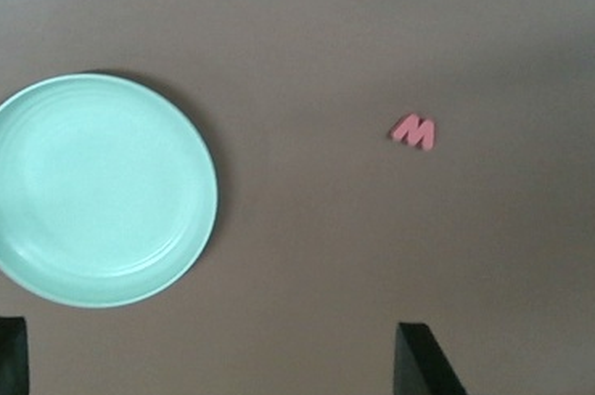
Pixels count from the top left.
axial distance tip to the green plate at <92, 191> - 35.5cm.
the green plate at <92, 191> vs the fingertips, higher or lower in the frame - Higher.
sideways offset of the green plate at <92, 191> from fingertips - Left: 12.4cm.
